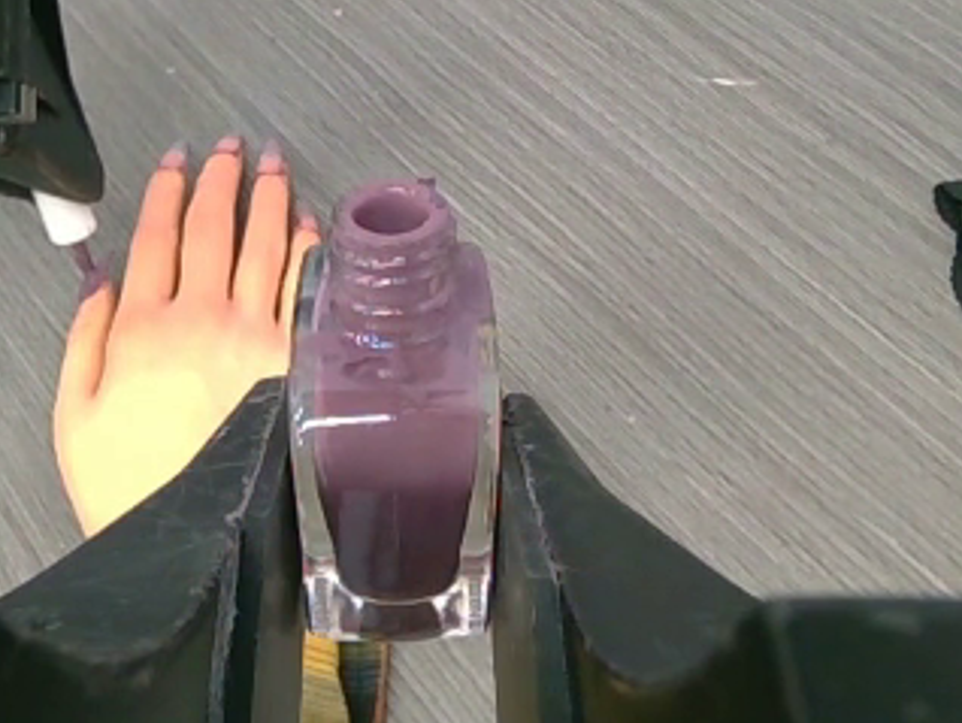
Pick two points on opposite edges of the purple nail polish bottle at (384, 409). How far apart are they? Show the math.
Physical span ≈ 2.0 cm
Opposite edges: (291, 409), (500, 409)
Apparent span = 500 − 291 = 209 px
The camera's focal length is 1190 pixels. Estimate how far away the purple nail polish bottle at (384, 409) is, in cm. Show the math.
Depth = focal length × physical span ÷ apparent span = 1190 × 2.0 ÷ 209 = 11.4 cm
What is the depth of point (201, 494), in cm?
10.4
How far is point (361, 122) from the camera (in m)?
0.459
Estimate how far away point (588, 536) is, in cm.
9.5
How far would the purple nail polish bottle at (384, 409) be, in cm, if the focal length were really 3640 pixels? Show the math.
Depth = focal length × physical span ÷ apparent span = 3640 × 2.0 ÷ 209 = 34.8 cm
